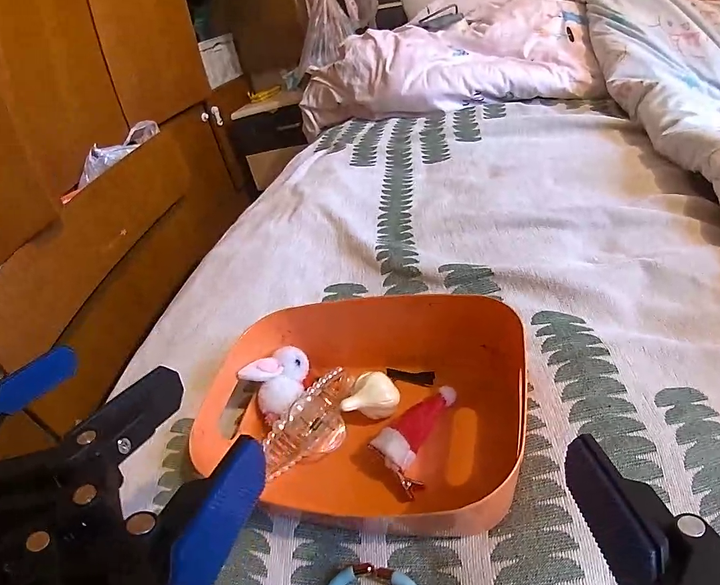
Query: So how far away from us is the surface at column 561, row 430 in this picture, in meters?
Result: Approx. 0.221 m.
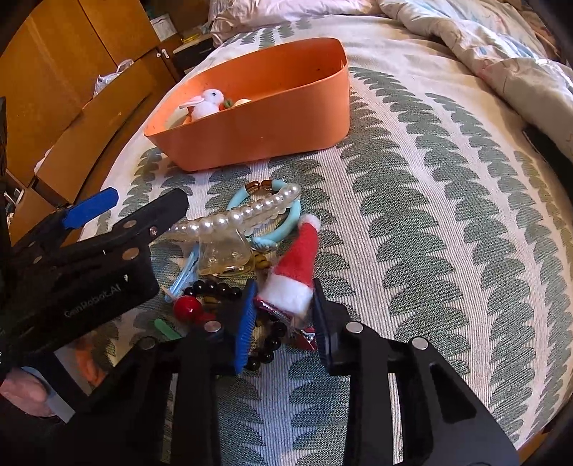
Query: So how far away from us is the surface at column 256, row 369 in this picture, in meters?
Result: Approx. 0.113 m.
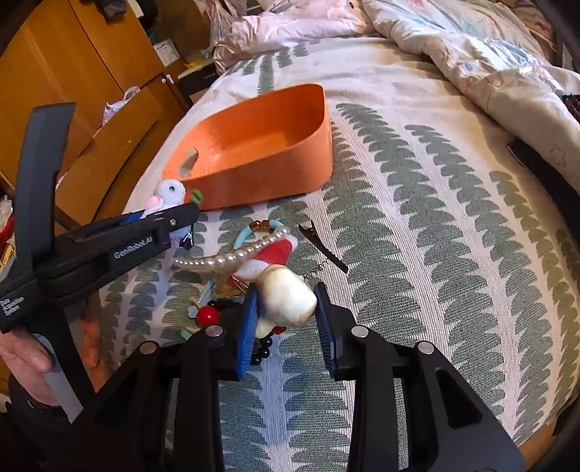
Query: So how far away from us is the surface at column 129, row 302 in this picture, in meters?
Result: Approx. 0.219 m.
